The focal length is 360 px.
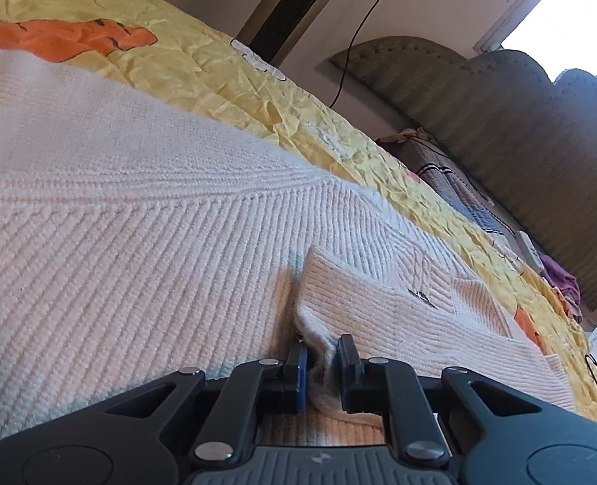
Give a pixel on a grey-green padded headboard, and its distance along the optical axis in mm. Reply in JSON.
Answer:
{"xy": [541, 141], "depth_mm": 1202}

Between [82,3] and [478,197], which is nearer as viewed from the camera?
[82,3]

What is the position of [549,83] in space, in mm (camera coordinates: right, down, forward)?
(967, -644, 1059)

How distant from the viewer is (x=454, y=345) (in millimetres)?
223

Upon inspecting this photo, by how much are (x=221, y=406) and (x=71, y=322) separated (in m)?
0.055

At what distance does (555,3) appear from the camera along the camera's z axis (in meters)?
0.925

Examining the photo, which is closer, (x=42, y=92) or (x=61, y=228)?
(x=61, y=228)

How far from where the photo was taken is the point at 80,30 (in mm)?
236

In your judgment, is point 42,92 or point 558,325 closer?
point 42,92

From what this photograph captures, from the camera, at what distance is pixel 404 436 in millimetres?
61

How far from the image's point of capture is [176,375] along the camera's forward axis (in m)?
0.089

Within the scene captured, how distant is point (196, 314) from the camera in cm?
12.7

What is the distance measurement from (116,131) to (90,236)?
78 mm

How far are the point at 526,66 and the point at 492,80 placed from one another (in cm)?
16.5

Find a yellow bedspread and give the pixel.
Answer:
(238, 79)

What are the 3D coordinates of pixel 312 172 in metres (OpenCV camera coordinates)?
(0.010, -0.051, 0.260)

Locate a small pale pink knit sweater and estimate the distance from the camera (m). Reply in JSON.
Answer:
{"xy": [107, 227], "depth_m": 0.121}

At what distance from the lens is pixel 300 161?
264 millimetres

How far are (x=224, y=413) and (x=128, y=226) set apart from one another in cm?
8.6

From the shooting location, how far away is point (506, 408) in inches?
2.79
